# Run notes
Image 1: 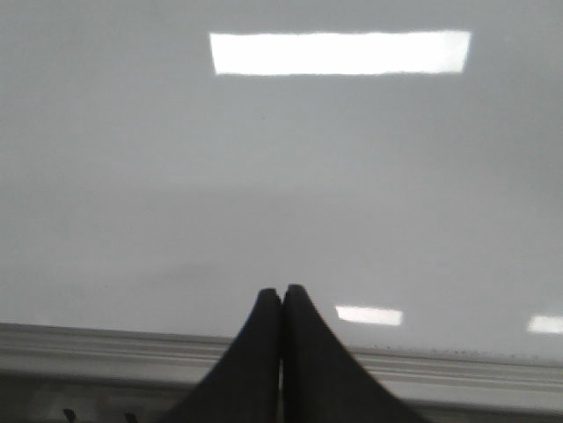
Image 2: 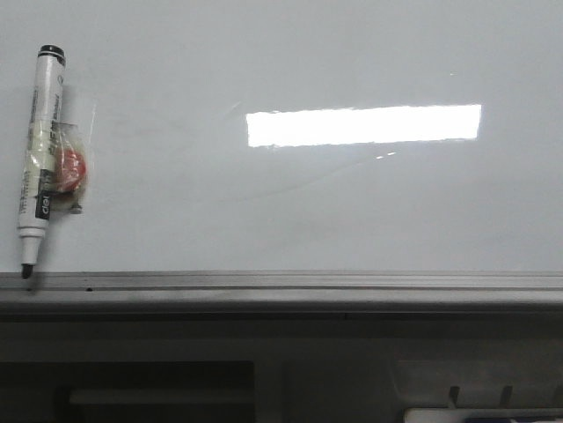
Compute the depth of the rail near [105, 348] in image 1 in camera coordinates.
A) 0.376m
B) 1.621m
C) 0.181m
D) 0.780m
C) 0.181m
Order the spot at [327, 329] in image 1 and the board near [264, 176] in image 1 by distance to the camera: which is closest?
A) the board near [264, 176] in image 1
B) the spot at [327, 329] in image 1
B) the spot at [327, 329] in image 1
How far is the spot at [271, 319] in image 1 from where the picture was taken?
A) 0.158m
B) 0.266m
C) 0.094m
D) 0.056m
C) 0.094m
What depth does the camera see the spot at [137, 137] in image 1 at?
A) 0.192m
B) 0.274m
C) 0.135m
A) 0.192m
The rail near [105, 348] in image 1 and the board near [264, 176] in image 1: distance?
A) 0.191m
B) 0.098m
B) 0.098m
